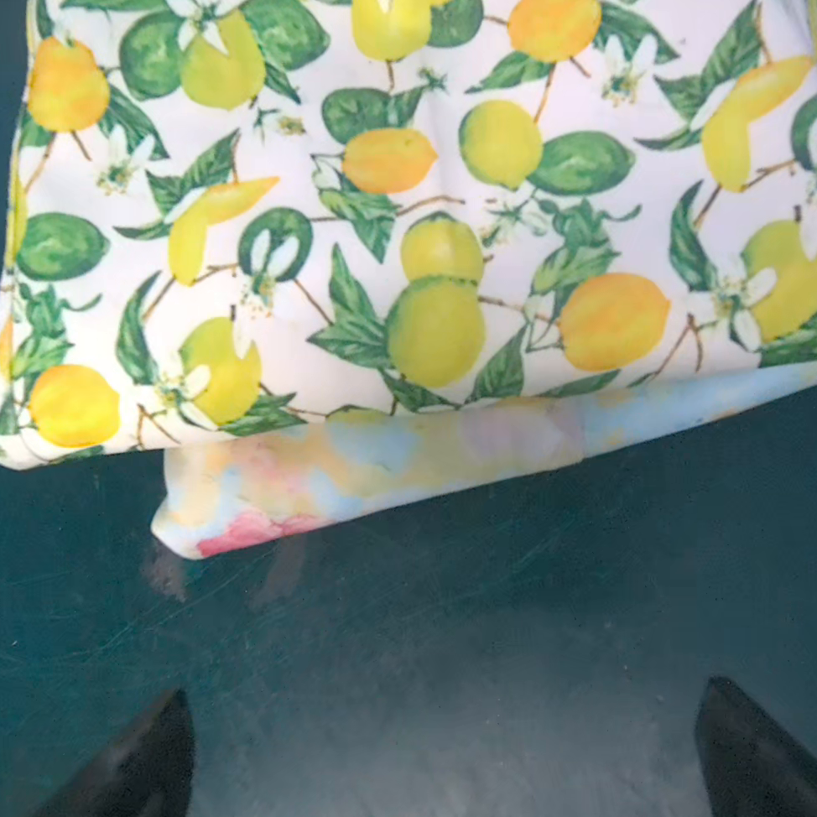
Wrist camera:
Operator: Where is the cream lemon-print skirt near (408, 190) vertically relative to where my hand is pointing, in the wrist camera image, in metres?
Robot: Up by 0.072 metres.
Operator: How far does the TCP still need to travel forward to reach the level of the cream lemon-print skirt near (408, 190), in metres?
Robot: 0.083 metres.
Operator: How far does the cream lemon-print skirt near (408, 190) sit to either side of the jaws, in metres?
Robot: Left by 0.010 metres.
